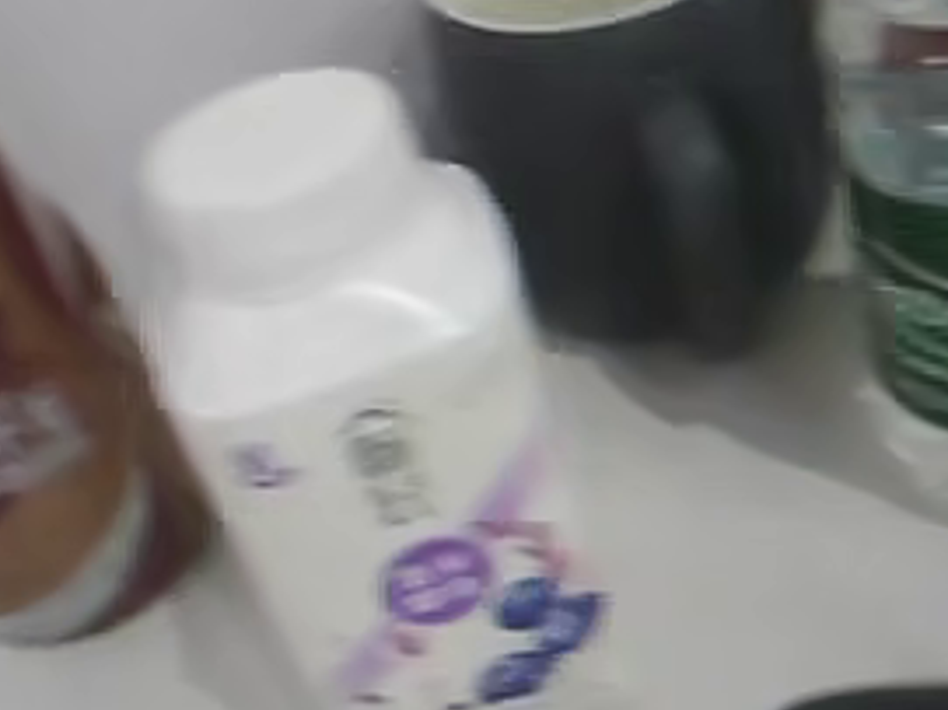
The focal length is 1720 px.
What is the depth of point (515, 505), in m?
0.284
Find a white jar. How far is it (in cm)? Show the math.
Location: (341, 344)
Opposite edges: (199, 471), (540, 378)
Size in pixels = sqrt((540 - 199)^2 + (471 - 378)^2) = 353 px
Actual size ≈ 5.5 cm
Depth = focal length * actual size / size in pixels = 1720 * 5.5 / 353 = 26.8 cm
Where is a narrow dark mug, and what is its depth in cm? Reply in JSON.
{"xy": [620, 36], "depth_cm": 34.4}
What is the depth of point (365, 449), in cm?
26.7
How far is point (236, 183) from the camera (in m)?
0.256
